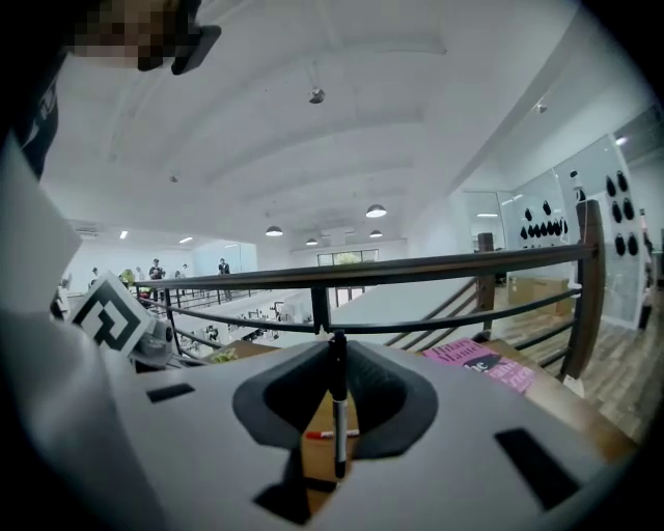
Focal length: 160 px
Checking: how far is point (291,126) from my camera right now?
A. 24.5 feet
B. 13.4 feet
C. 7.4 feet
C
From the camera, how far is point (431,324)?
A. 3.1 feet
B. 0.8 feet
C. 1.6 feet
C
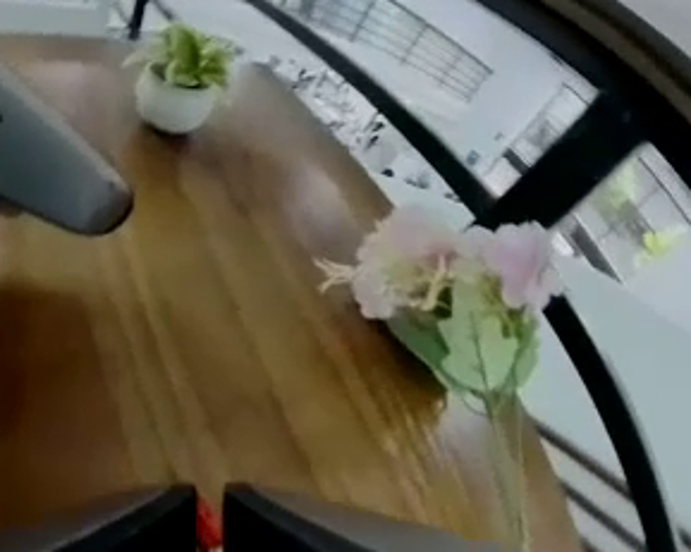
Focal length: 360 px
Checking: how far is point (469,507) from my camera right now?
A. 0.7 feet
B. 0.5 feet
A
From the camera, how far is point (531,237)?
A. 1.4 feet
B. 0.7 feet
B
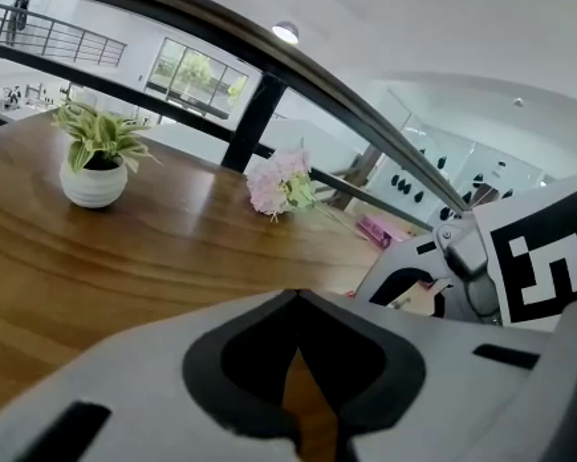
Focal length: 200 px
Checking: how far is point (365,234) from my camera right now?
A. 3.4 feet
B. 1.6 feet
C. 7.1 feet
B
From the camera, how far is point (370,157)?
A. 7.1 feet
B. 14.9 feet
A
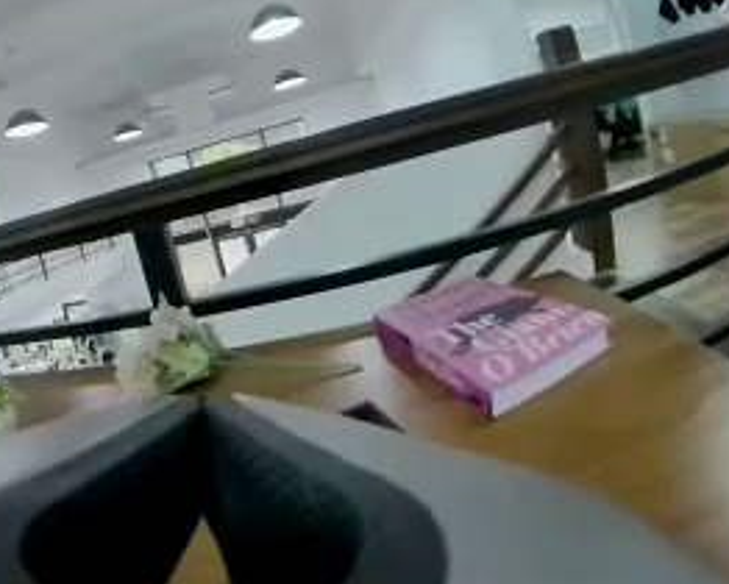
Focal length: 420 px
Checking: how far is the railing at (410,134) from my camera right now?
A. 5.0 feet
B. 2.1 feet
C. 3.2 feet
B
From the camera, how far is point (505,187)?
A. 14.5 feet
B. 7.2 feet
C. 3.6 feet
B
